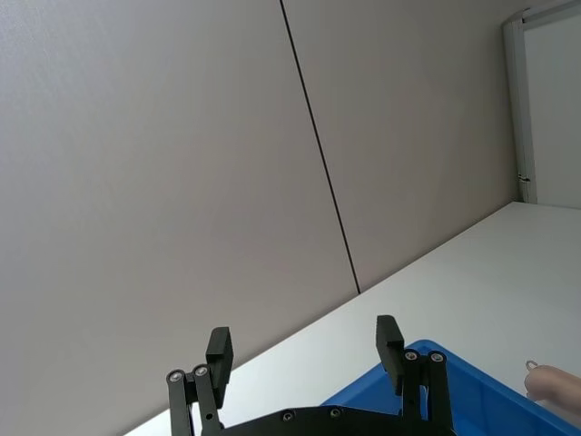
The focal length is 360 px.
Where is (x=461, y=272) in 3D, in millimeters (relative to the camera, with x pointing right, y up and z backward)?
(271, -96, -568)

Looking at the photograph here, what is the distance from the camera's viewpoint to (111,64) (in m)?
0.397

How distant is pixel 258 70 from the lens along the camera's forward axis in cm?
47.4

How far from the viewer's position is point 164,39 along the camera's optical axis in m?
0.418

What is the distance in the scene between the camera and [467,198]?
2.270 ft

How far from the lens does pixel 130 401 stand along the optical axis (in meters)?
0.450

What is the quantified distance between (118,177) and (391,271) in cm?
45.8

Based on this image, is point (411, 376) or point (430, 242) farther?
point (430, 242)

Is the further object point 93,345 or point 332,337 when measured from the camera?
point 332,337

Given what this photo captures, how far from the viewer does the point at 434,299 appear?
0.525m

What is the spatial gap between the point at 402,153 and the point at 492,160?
0.236 metres

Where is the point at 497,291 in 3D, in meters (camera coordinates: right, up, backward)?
(0.291, -0.111, -0.503)

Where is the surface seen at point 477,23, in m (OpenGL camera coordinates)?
(0.330, 0.338, -0.632)

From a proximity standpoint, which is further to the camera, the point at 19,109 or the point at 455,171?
the point at 455,171

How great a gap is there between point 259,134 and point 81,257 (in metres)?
0.265

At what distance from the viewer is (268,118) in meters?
0.489

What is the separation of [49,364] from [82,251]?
0.135 metres

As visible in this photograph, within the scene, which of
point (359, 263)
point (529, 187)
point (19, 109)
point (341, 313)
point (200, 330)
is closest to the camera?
point (19, 109)

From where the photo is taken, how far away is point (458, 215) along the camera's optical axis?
68.9cm

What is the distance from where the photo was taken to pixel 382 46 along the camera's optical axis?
554 mm

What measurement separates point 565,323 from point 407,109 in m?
0.373

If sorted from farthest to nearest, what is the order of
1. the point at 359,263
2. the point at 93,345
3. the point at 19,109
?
the point at 359,263 → the point at 93,345 → the point at 19,109

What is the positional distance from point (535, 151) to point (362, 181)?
0.376 m
